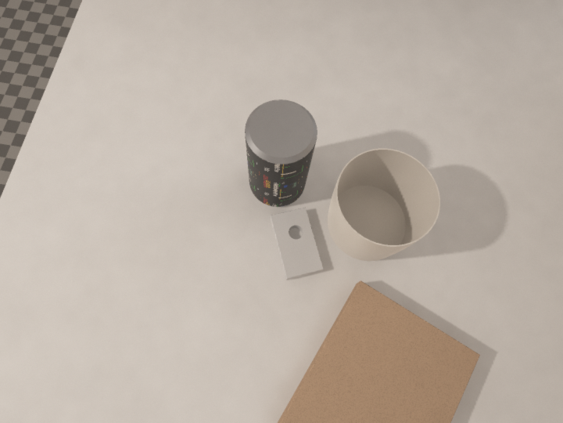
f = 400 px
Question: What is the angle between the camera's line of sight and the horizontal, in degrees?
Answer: 71 deg

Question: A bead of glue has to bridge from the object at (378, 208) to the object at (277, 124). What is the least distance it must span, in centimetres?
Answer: 3.1 centimeters

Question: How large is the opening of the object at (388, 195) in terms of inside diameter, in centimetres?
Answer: 9.8 centimeters

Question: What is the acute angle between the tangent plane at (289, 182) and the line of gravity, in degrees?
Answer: 0 deg

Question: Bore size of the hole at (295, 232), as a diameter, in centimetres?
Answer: 1.6 centimeters

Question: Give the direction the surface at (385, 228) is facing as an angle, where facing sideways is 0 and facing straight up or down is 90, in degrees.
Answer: 90 deg

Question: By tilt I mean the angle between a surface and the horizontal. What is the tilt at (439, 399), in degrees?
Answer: 0 deg

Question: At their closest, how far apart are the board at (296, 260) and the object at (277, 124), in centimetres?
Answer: 0.9 centimeters

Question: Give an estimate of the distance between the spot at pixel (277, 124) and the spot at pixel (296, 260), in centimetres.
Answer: 15.1 centimeters

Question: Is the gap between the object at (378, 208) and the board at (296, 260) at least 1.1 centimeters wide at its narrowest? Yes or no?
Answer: yes

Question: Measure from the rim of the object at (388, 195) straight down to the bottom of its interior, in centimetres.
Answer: 8.3 centimeters

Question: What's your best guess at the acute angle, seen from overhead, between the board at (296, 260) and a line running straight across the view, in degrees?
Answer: 76 deg

